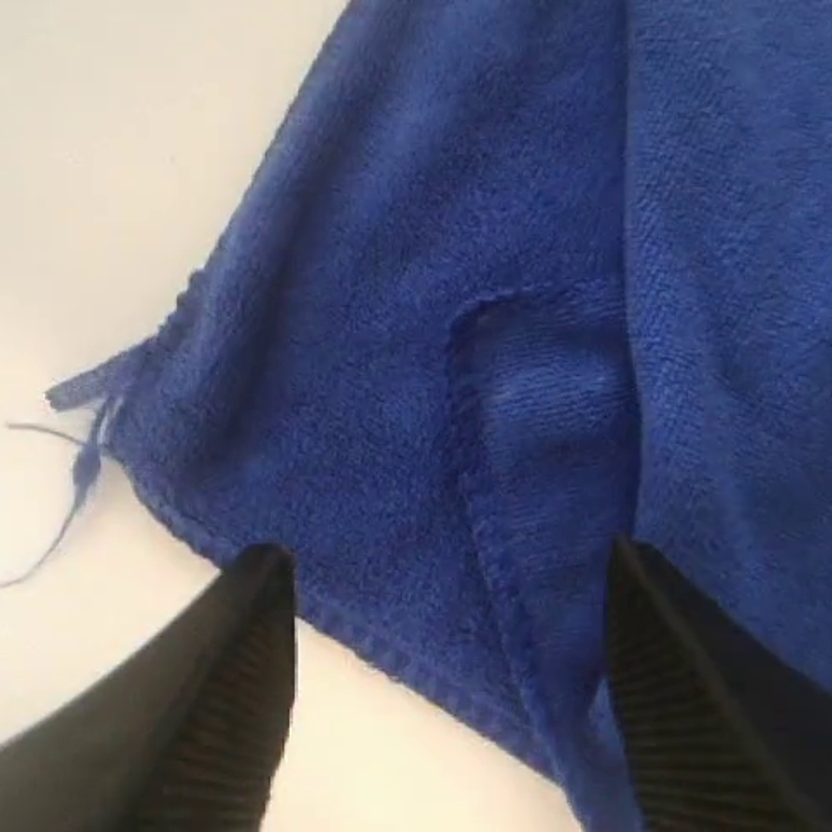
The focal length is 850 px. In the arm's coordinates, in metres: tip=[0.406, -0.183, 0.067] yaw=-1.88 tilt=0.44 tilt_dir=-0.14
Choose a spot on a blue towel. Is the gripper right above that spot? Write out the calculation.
Blue towel: pixel (565, 276)
Where the gripper would land: (463, 564)
Gap right in the picture ≈ 0.019 m
Gap up in the picture ≈ 0.054 m
Picture right, in the arm's axes = (cos(yaw), sin(yaw)) = (cos(-1.88), sin(-1.88)) = (-0.304, -0.953)
Picture up, in the arm's axes = (-sin(yaw), cos(yaw)) = (0.953, -0.304)
Move = gap right * picture right + gap up * picture up = 0.019 * (-0.304, -0.953) + 0.054 * (0.953, -0.304) = (0.046, -0.035) m
Target = tip + move = (0.406, -0.183) + (0.046, -0.035) = (0.452, -0.218) m
Distance to move = sqrt(0.046^2 + (-0.035)^2) = 0.058 m
Lined up (within 0.02 m)? 0.058 >= 0.02, so no
